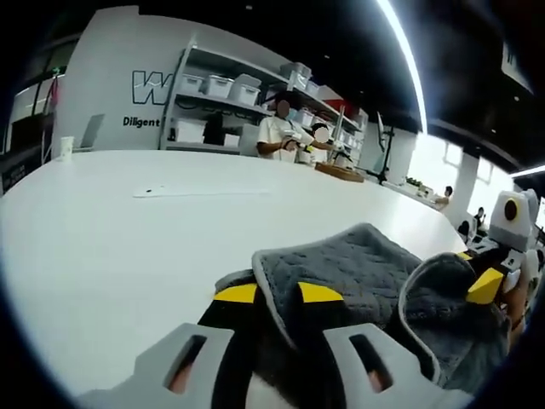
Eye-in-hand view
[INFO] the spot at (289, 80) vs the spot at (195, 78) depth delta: 0.59 m
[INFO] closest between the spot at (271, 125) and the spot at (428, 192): the spot at (271, 125)
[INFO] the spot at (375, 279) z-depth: 0.15 m
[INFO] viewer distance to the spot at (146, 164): 0.41 m
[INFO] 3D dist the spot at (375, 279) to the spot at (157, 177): 0.42 m
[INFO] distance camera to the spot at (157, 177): 0.33 m
